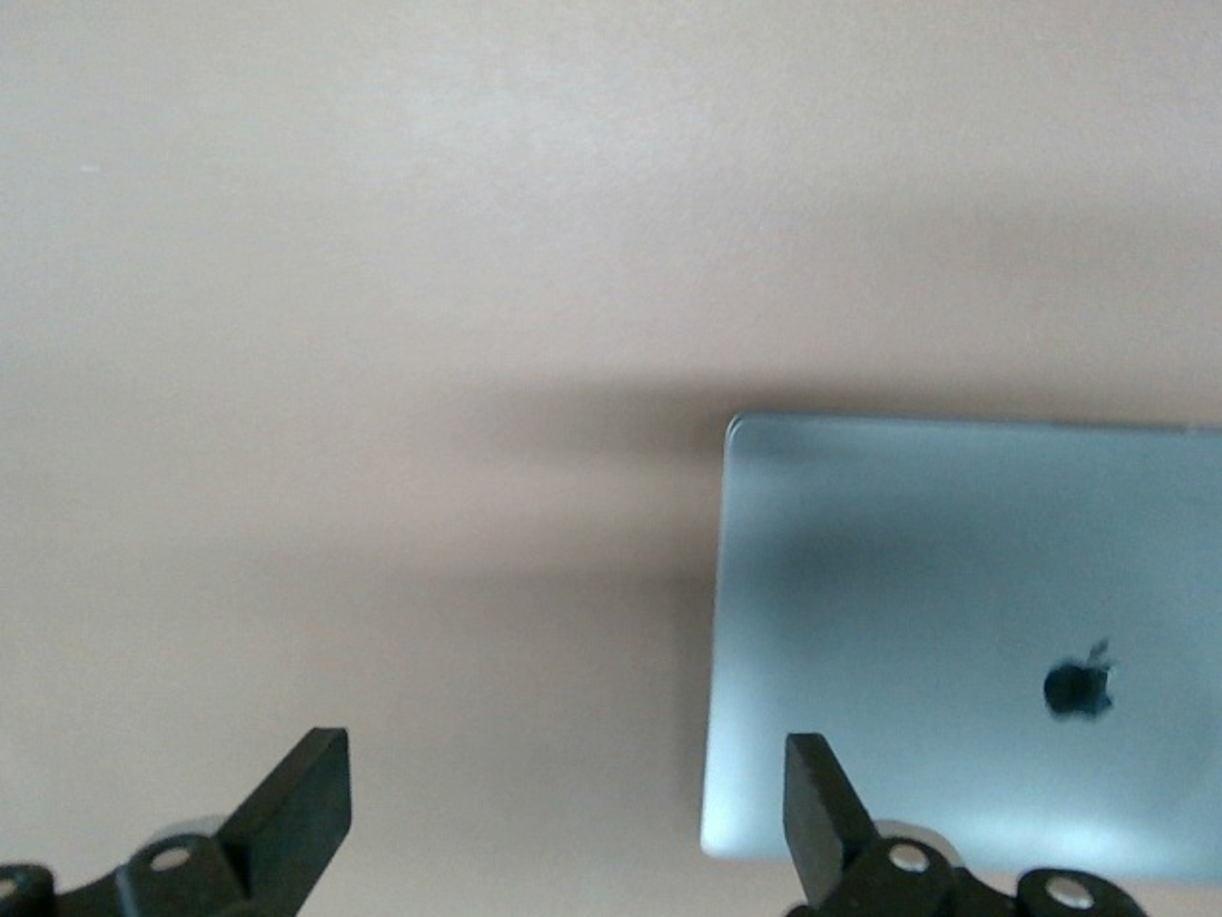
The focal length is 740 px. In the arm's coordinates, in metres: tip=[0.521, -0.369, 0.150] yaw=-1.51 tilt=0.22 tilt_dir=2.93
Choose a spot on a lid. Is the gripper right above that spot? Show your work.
Lid: at (955, 650)
Where the gripper would land: (613, 508)
Gap right in the picture ~ 0.145 m
Gap up in the picture ~ -0.062 m
Picture right, in the arm's axes = (cos(yaw), sin(yaw)) = (cos(-1.51), sin(-1.51)) = (0.061, -0.998)
Picture up, in the arm's axes = (-sin(yaw), cos(yaw)) = (0.998, 0.061)
Move = gap right * picture right + gap up * picture up = 0.145 * (0.061, -0.998) + (-0.062) * (0.998, 0.061) = (-0.053, -0.148) m
Target = tip + move = (0.521, -0.369) + (-0.053, -0.148) = (0.468, -0.517) m
Length of the move = sqrt((-0.053)**2 + (-0.148)**2) = 0.157 m
Lined up (within 0.02 m)? 0.157 >= 0.02, so no
